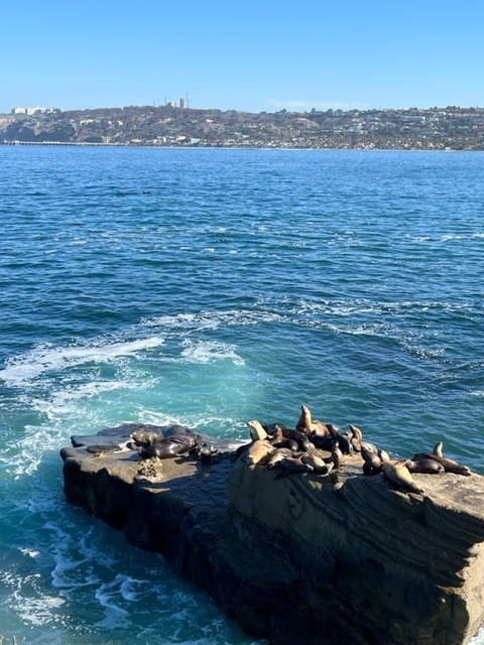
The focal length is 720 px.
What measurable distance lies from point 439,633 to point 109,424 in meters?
16.9

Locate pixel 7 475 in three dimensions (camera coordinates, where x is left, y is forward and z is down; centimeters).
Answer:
(859, 2630, 560)

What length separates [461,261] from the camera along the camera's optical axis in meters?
61.4

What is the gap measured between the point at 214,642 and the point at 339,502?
205 inches

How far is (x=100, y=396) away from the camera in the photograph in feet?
107

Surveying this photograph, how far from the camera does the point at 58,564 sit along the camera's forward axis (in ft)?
71.9

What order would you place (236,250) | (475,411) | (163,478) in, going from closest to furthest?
(163,478)
(475,411)
(236,250)

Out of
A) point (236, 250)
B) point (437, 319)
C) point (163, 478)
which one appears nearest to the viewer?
point (163, 478)

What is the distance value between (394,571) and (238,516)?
16.1 ft

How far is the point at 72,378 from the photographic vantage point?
3447 cm

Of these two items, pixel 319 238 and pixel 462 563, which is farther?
pixel 319 238

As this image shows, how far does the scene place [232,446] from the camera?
25.9 meters

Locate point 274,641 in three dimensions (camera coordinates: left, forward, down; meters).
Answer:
(-0.87, 19.03, 8.47)

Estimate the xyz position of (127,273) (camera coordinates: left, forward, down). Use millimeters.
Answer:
(8795, 55125, -3758)

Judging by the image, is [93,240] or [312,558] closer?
[312,558]

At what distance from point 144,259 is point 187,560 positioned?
136 ft

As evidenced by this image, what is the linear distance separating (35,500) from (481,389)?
20.5 metres

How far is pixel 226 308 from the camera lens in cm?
4600

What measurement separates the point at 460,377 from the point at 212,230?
149ft

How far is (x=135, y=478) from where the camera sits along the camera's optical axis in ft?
74.9

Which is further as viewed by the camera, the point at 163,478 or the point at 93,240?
the point at 93,240

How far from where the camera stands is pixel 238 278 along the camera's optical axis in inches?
2125

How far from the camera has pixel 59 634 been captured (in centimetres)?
1931
